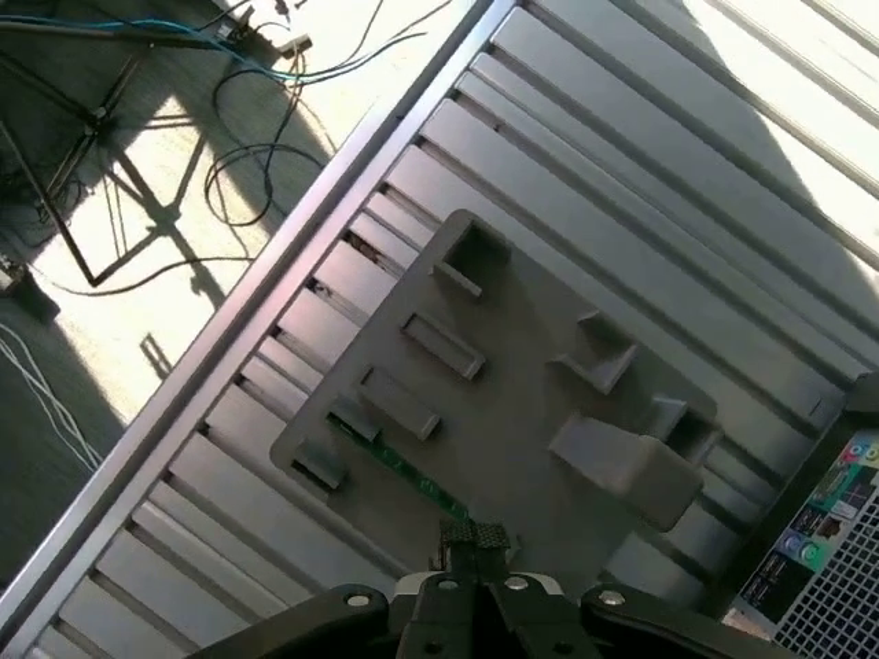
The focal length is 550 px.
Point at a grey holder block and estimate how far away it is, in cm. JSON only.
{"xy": [629, 466], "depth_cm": 21.6}
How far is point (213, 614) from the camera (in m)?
0.352
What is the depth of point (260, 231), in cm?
119.6
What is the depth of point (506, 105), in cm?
36.3
